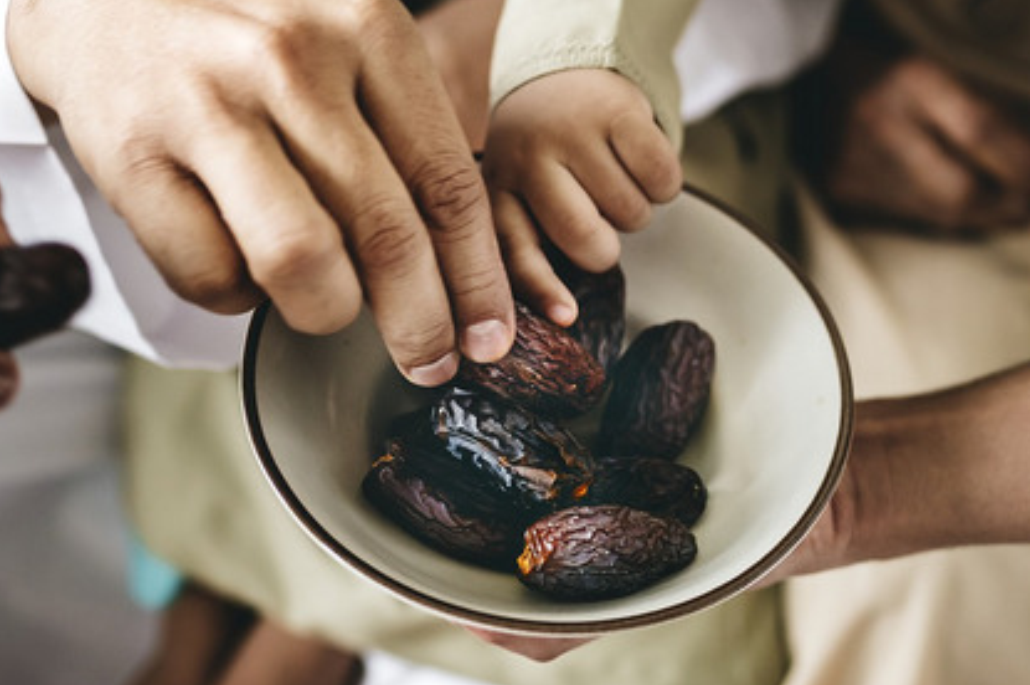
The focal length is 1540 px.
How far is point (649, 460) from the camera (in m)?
0.413
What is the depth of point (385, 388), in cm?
42.1
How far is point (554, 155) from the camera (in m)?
0.424
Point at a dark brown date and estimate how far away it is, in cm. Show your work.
Position in the image: (601, 552)
Edges: (517, 559), (696, 542)
Span in pixels = sqrt((696 - 517)**2 + (559 - 542)**2) = 180 px
Real span ~ 4.5 cm
Distance from the camera = focal length * real span / span in pixels = 1540 * 4.5 / 180 = 38.5 cm
